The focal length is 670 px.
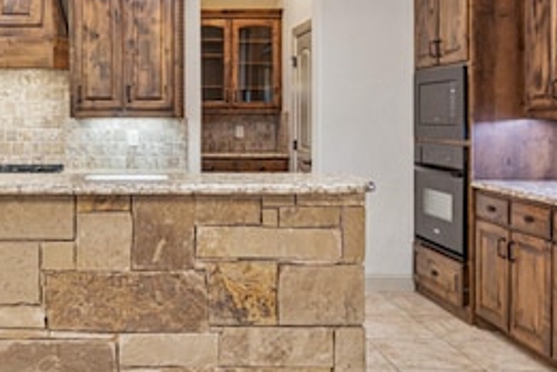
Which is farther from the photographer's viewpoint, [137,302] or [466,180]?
[466,180]

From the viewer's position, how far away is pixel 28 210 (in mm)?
2239

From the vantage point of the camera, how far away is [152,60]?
4.68m

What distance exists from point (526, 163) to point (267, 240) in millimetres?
2741

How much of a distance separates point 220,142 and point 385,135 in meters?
2.94

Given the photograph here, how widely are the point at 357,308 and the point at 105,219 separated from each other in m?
0.92

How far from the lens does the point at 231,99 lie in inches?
306

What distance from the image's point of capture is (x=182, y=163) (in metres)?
5.07

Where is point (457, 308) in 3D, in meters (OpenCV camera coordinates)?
(1.09, 0.76, 4.82)

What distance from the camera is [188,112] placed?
5036mm

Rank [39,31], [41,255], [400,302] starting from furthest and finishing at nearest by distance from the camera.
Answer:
1. [400,302]
2. [39,31]
3. [41,255]

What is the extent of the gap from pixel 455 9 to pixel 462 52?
0.29 meters

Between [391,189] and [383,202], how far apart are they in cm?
12

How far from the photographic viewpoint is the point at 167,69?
4.71m

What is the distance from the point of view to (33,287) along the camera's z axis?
7.43 feet

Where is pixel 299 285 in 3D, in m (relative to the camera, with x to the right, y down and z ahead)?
(0.05, 0.33, 2.44)

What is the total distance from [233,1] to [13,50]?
3.93 metres

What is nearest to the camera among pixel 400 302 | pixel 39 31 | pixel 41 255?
pixel 41 255

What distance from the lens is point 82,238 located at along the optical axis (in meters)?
2.28

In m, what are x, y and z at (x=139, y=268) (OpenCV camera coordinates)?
(-0.48, 0.28, 2.32)

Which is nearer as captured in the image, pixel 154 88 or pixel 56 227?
pixel 56 227

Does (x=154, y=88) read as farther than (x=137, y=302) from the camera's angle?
Yes

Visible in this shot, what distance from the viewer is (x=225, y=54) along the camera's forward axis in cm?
771
